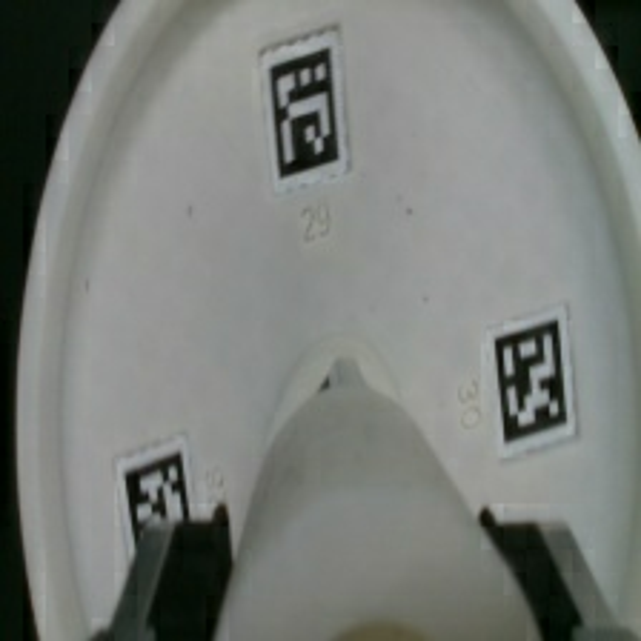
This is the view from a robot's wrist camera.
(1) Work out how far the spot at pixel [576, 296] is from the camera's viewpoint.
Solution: The spot at pixel [576, 296] is at a depth of 143mm.
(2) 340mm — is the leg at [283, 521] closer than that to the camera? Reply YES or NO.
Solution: There isn't a leg in this view.
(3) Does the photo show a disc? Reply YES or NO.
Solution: YES
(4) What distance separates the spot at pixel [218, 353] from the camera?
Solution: The estimated depth of the spot at pixel [218, 353] from the camera is 149mm.
